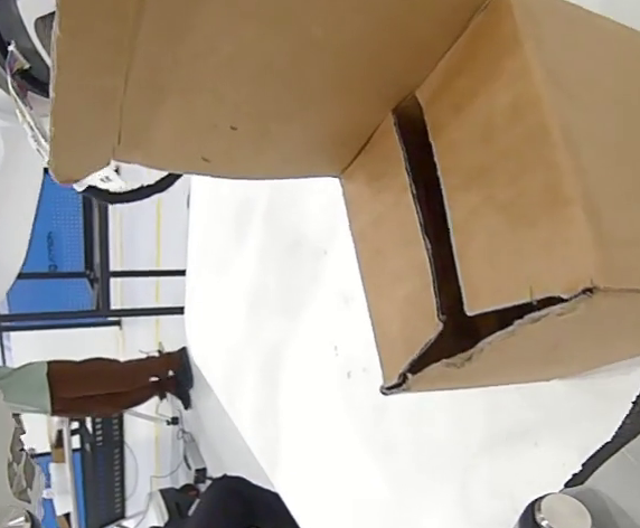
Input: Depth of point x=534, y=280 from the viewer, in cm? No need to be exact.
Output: 12 cm
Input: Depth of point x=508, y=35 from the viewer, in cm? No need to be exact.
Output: 13 cm
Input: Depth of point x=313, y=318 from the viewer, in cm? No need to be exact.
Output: 39 cm
